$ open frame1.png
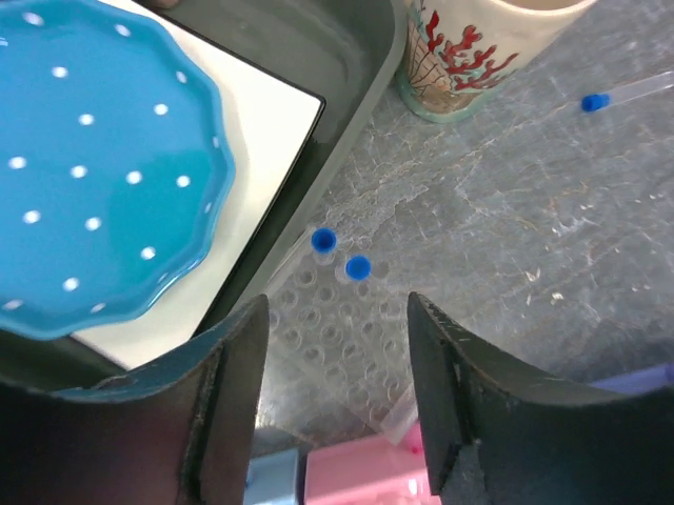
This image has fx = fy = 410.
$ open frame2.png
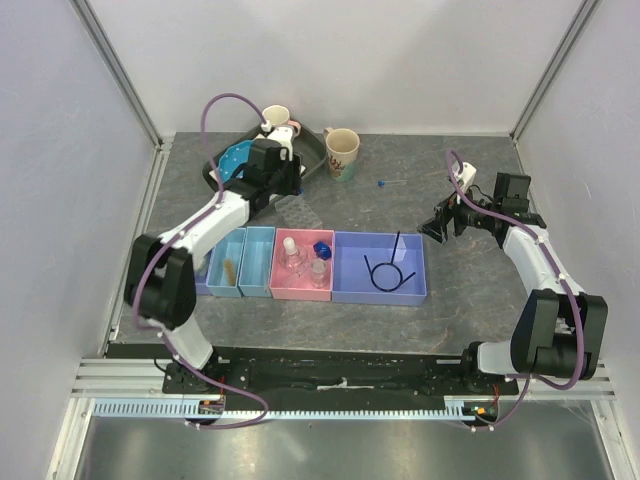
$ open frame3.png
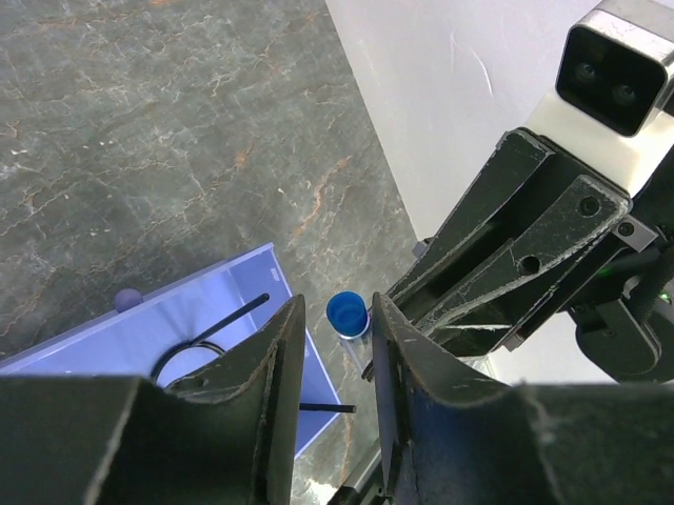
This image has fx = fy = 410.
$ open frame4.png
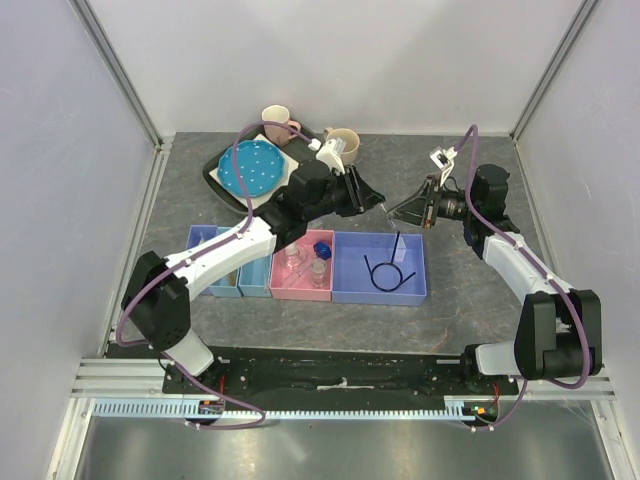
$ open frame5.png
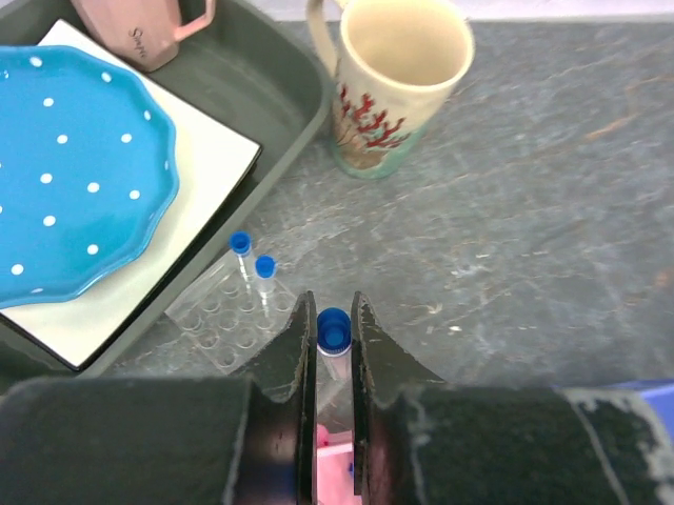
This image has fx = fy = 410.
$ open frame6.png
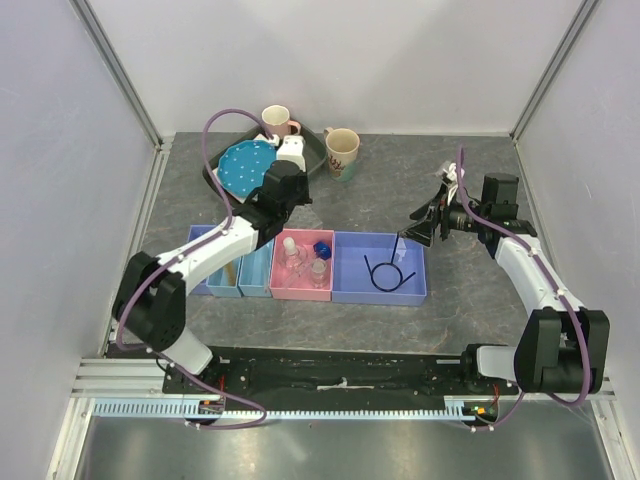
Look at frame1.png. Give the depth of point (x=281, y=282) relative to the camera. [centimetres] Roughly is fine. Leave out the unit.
27
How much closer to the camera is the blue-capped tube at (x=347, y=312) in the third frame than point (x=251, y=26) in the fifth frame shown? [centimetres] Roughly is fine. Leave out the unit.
24
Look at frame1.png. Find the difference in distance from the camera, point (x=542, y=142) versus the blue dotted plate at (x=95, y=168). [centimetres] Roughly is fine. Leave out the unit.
8
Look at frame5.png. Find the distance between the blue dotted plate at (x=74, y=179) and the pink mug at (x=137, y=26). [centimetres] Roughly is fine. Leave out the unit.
14
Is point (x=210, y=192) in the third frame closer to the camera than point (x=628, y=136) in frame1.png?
No
